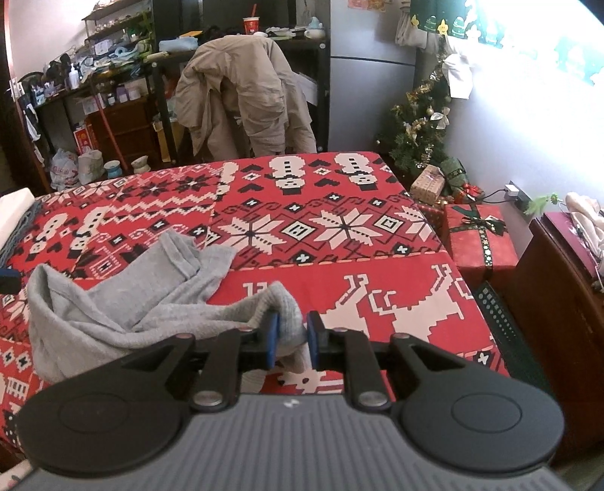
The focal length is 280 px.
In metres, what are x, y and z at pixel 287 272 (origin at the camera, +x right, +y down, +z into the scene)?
(-0.004, 0.027, 0.319)

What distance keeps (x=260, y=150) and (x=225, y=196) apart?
78.8 centimetres

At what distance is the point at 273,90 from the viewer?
0.90 meters

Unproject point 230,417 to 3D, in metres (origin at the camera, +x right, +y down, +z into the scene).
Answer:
(-0.012, 0.034, 0.049)

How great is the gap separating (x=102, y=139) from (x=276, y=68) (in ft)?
4.78

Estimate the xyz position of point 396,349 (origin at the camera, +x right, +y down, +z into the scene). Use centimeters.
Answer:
(3.2, 3.1, 7.7)

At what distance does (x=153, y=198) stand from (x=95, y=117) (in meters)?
1.70

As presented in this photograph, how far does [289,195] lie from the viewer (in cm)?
43.8

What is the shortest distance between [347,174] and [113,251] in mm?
409

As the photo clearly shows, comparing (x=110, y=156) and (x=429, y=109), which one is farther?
(x=110, y=156)

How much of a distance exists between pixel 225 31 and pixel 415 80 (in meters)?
1.25

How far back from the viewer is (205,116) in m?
1.05

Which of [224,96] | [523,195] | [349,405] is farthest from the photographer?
[224,96]

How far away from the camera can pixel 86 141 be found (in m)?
1.59

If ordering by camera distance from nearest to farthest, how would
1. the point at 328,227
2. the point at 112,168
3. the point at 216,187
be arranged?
1. the point at 328,227
2. the point at 216,187
3. the point at 112,168

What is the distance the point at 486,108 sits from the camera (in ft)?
2.79

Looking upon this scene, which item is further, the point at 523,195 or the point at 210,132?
the point at 210,132

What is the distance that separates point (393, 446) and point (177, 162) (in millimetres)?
1872

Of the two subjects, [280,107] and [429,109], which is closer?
[280,107]

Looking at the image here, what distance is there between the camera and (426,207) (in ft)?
3.35

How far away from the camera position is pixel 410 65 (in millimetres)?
1234

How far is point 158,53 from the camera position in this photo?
3.733 feet

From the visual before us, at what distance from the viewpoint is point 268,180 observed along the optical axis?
1.562 feet
